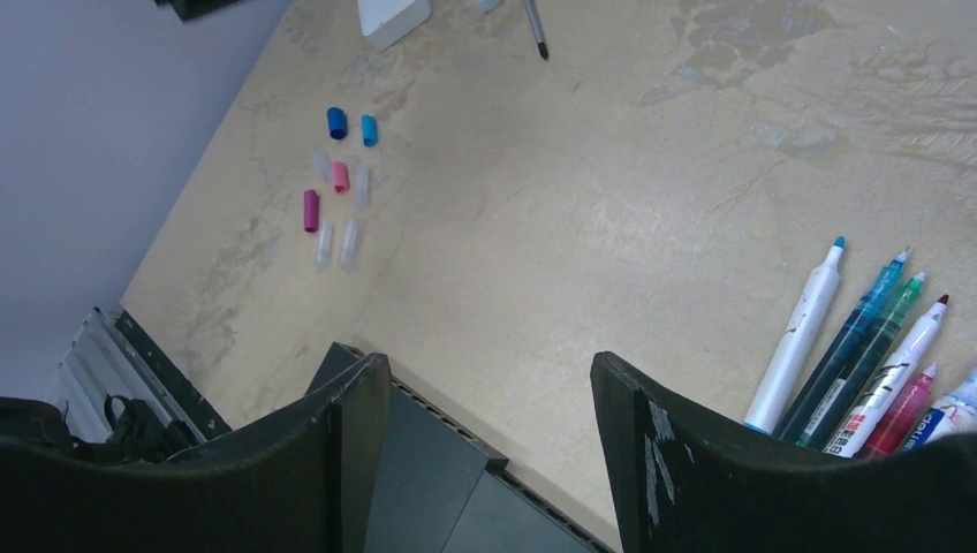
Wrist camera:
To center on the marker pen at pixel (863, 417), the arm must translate right.
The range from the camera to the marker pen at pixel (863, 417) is 218 mm.
